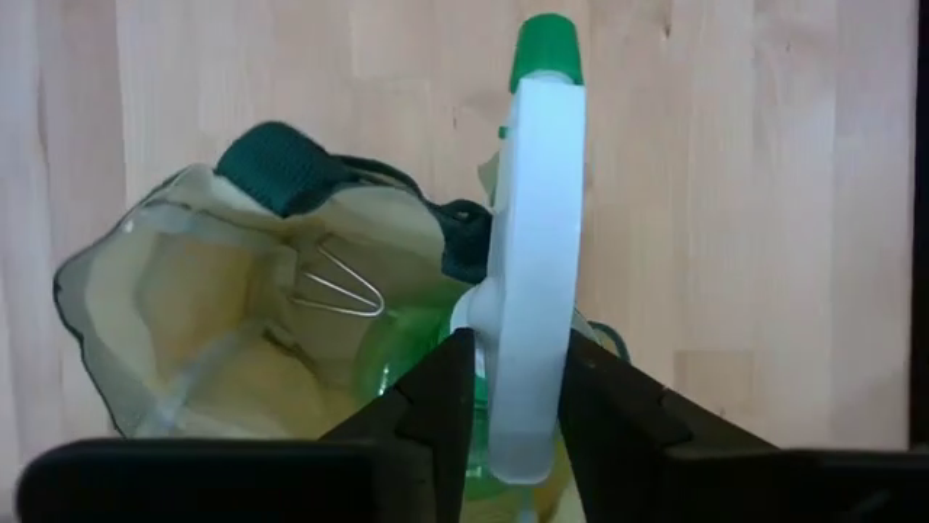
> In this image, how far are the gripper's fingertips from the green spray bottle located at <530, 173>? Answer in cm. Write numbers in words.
Four centimetres
